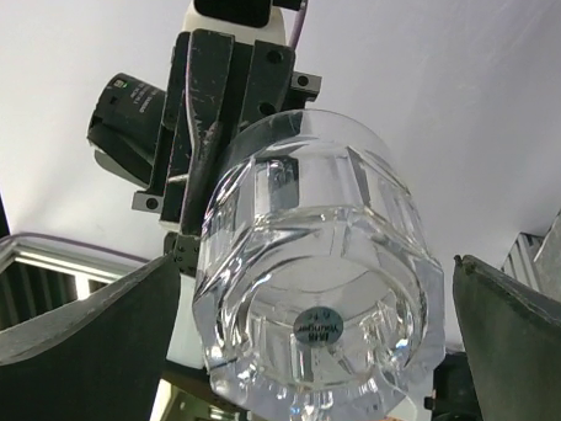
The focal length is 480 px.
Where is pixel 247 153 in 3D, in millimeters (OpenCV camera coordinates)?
(-11, -19, 164)

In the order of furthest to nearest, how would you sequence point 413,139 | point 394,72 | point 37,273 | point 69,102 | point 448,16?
point 37,273, point 69,102, point 413,139, point 394,72, point 448,16

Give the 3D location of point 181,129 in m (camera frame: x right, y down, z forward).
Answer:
(-0.048, -0.039, 0.240)

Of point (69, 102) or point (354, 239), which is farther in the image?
point (69, 102)

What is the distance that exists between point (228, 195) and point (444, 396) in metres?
0.456

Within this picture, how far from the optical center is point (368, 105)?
0.684 metres

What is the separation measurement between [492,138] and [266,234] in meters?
0.650

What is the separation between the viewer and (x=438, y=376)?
1.694ft

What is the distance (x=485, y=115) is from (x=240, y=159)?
58.6 cm

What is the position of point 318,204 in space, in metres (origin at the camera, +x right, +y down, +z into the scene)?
(0.009, -0.001, 0.115)

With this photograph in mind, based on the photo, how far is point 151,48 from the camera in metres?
0.702

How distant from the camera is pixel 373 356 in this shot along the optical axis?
11.7 cm

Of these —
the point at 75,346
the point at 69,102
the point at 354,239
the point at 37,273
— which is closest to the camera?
the point at 75,346

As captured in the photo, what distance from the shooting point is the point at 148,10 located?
672mm

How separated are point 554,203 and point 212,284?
0.735 meters

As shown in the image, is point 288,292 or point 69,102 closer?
point 288,292

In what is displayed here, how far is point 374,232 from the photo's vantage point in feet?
0.365

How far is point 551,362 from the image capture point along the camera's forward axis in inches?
3.23

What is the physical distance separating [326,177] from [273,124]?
5.6 centimetres

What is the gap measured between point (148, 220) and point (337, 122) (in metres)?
0.773

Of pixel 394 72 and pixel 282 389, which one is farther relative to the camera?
pixel 394 72

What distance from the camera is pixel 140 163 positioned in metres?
0.325

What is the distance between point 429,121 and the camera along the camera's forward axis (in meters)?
0.677
